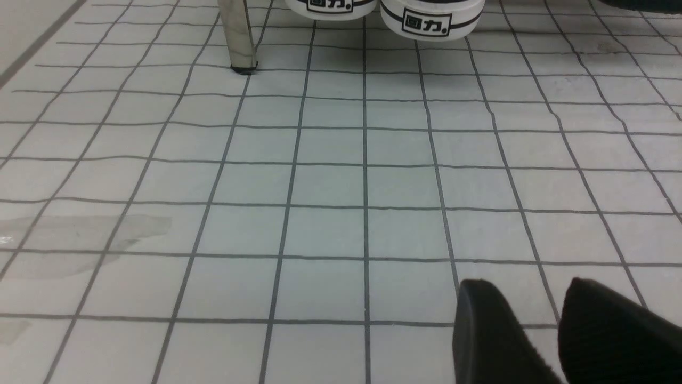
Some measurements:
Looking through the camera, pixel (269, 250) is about 274 millimetres away.
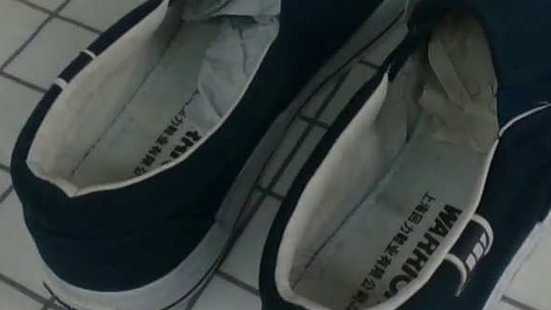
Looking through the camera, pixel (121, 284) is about 295 millimetres away.
